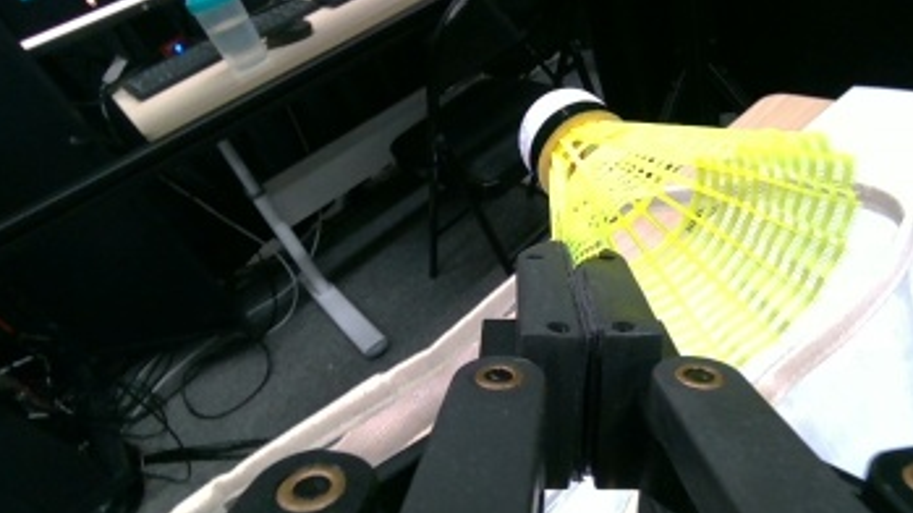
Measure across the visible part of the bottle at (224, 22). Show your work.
True span ≈ 8.1 cm
Edges: (207, 35), (243, 10)
Span in the image = √((243 − 207)² + (35 − 10)²) = 44 px
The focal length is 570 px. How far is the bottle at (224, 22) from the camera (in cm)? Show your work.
Distance from the camera = focal length × true span ÷ span in the image = 570 × 8.1 ÷ 44 = 104.9 cm
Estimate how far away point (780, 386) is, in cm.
18.1
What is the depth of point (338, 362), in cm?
153.9
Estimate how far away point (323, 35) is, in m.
1.083
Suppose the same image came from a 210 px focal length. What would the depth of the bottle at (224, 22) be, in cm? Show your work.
Distance from the camera = focal length × true span ÷ span in the image = 210 × 8.1 ÷ 44 = 38.7 cm
